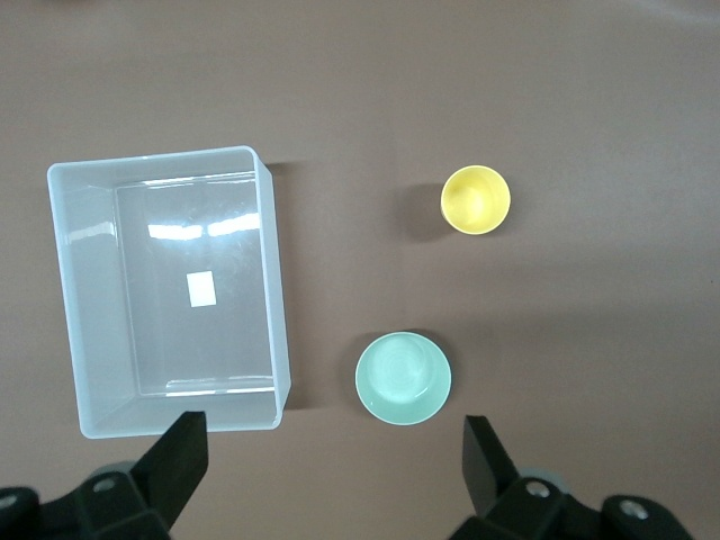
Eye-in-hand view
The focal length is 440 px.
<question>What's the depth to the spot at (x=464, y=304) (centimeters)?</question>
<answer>Somewhere near 58.0 centimeters.</answer>
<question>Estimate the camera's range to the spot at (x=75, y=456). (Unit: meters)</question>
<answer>It's about 0.618 meters away.</answer>
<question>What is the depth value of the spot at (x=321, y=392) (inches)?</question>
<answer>About 23.5 inches from the camera.</answer>
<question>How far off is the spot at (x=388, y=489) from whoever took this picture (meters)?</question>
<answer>0.604 meters or so.</answer>
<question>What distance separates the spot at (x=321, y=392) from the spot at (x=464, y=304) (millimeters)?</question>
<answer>Best guess: 227 millimeters.</answer>
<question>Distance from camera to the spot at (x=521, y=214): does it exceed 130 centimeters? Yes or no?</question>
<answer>no</answer>
